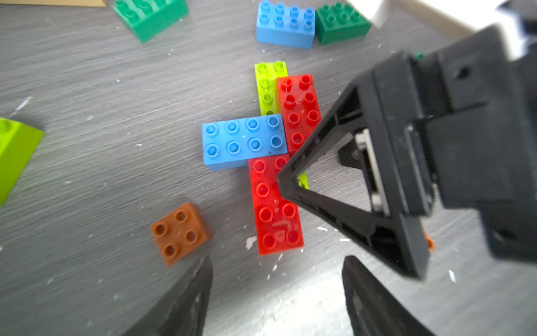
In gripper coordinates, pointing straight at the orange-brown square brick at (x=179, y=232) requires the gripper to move down.
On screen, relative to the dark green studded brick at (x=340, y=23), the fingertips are lower.
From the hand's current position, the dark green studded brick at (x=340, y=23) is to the right.
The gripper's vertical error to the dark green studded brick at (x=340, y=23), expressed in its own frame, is 12.2 cm up.
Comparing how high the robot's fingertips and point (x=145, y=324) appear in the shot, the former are higher.
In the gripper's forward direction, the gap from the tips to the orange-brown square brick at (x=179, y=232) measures 4.1 cm.
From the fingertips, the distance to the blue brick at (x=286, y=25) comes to 21.8 cm.
